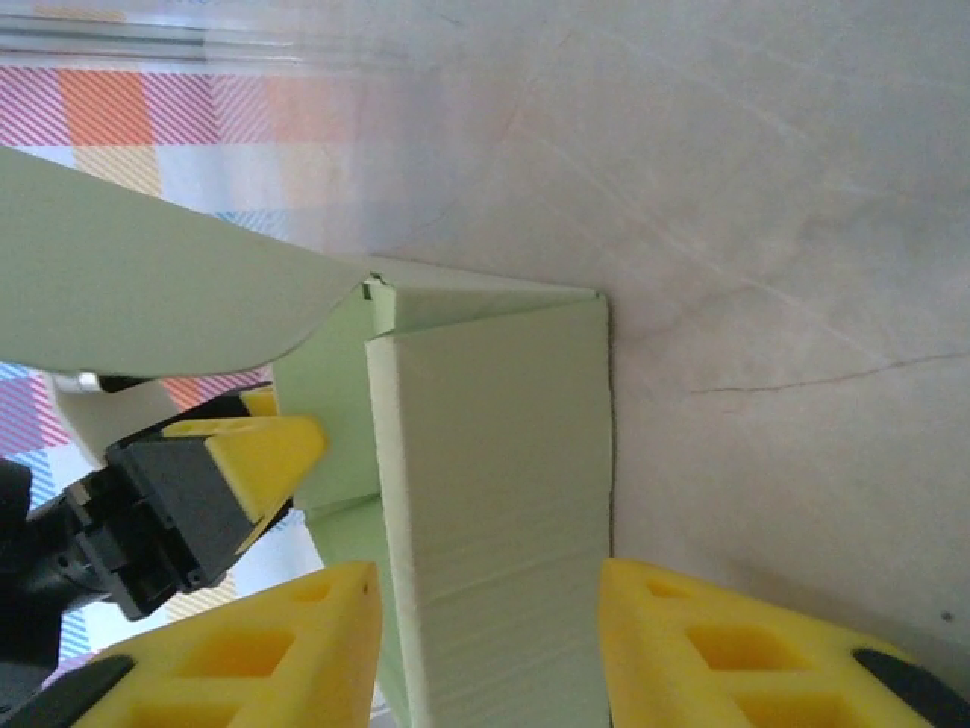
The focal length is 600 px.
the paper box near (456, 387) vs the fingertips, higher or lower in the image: higher
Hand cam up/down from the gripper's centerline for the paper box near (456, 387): up
